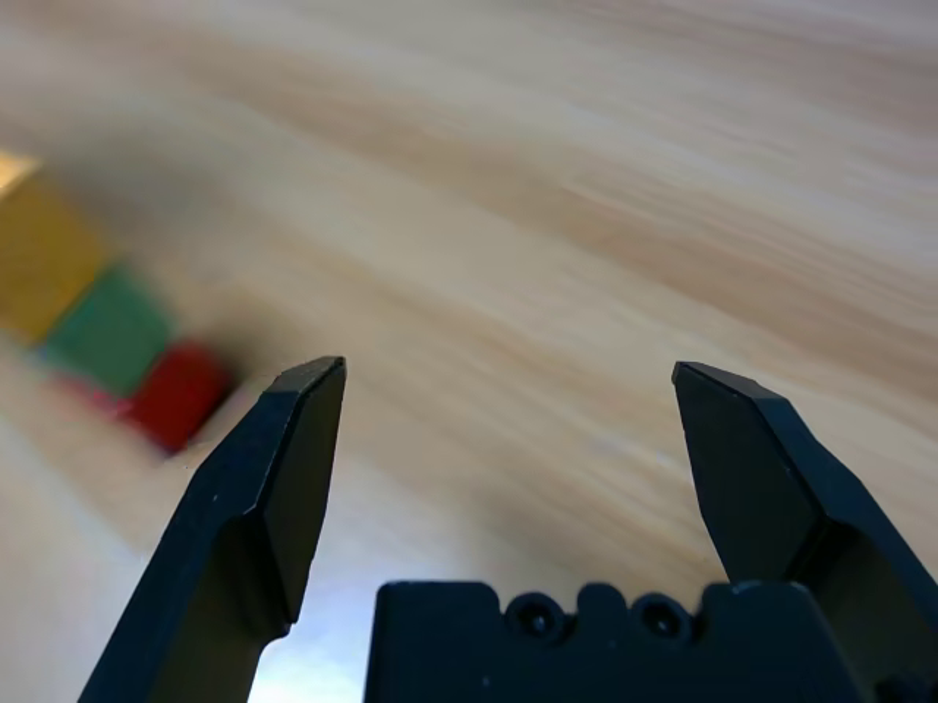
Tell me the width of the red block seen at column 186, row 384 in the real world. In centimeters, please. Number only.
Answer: 4.1
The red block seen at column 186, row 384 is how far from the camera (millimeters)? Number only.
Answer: 233
